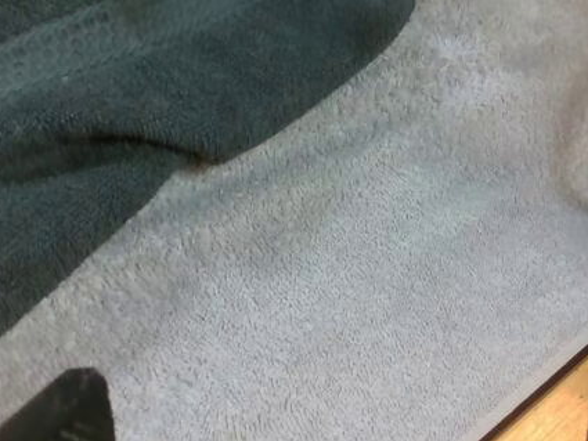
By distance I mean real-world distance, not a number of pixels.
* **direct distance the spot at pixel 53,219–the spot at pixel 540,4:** 30.7 centimeters
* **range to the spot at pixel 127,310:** 31.7 centimeters
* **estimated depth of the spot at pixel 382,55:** 41.2 centimeters
